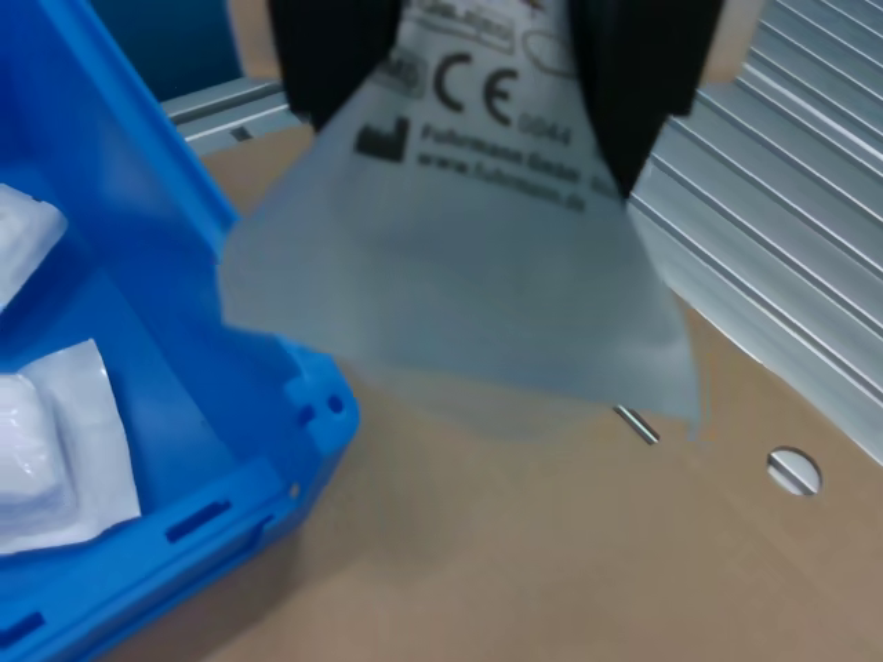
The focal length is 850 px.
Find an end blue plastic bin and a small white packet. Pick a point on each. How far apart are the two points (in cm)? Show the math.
End blue plastic bin: pixel (240, 421), depth ≈ 30.1 cm
Small white packet: pixel (65, 462), depth ≈ 29.6 cm
Offset across the image ≈ 6.0 cm
Depth offset = 30.1 - 29.6 = 0.5 cm
Straight-line distance = sqrt(offset across the image^2 + depth offset^2) = sqrt(6.0^2 + 0.5^2) = 6.0 cm
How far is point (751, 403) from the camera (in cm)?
40.4
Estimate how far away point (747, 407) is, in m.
0.402
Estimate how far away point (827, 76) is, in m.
0.608
